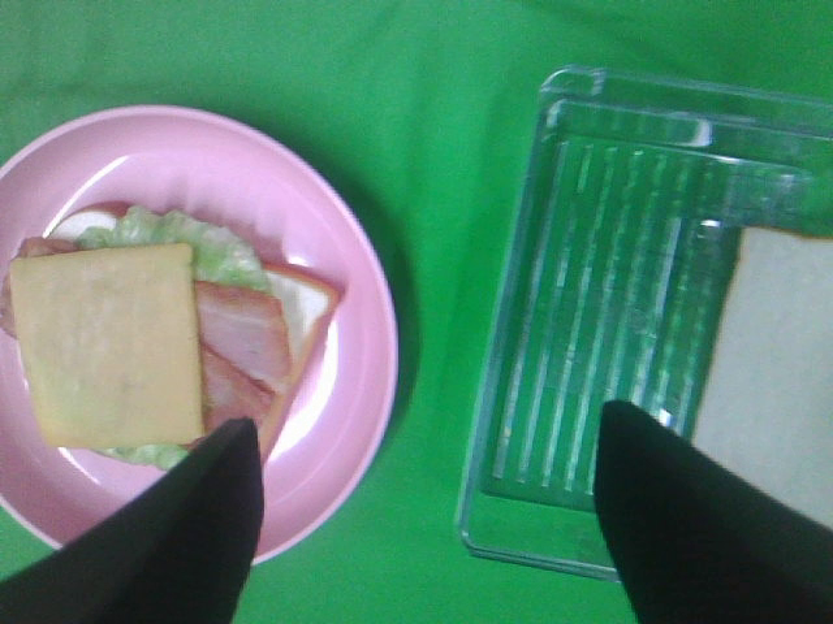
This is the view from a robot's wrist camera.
To centre the plate at (201, 163) in the shot, which way should the camera pan, left or right? left
If you faced the camera, which of your ears, right or left, would be farther from the cheese square at (106, 317)? left
If the goal is to get the cheese square at (106, 317) farther from the photo's vertical midline, should I tap its left or right side? right
Which side of centre would the plate at (201, 163) appear on in a copy of this photo wrongly mirrored left-to-right once, left or right? right
